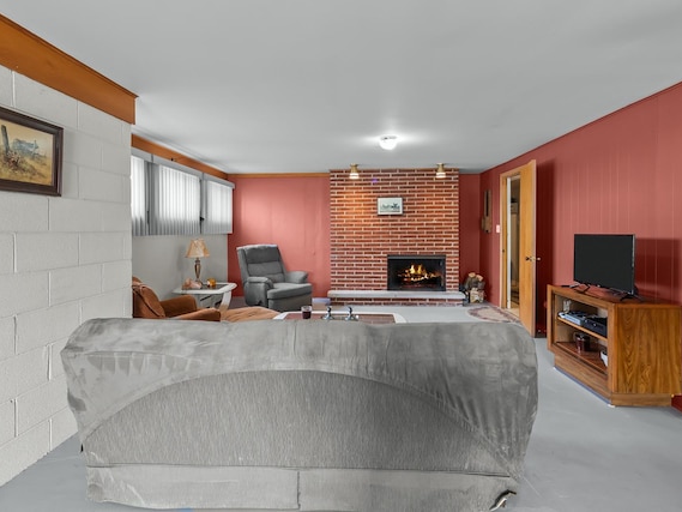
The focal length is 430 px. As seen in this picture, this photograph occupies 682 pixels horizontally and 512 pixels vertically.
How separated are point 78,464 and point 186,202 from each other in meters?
3.94

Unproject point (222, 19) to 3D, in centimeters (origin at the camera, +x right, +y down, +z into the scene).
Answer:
(-59, -117, 215)

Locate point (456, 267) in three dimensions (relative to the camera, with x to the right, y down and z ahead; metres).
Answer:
(1.91, 0.20, 7.17)

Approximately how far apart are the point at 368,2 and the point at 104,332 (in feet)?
6.05

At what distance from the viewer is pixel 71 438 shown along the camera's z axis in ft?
8.56

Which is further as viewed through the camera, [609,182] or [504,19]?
[609,182]

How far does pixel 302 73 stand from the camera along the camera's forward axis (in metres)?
2.86

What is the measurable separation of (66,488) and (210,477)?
0.84 meters

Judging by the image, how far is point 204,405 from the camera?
5.73 ft

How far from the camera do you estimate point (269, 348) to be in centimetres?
172

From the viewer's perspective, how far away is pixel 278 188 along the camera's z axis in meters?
7.55

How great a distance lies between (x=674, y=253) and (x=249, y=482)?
3168 millimetres

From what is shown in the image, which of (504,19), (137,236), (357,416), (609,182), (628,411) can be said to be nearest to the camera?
(357,416)

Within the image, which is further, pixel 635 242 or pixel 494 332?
pixel 635 242

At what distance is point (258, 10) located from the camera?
2054 millimetres

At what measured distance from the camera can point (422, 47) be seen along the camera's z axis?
2452 millimetres

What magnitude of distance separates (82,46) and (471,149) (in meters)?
4.31

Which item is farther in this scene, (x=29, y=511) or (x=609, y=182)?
(x=609, y=182)

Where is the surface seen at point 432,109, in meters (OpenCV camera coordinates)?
(0.77, -1.24, 3.68)

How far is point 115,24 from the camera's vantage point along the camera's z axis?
7.21 feet

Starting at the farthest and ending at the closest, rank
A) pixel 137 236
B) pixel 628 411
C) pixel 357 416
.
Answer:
pixel 137 236
pixel 628 411
pixel 357 416

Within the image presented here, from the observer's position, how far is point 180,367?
1.73m

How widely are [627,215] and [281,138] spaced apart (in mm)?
3394
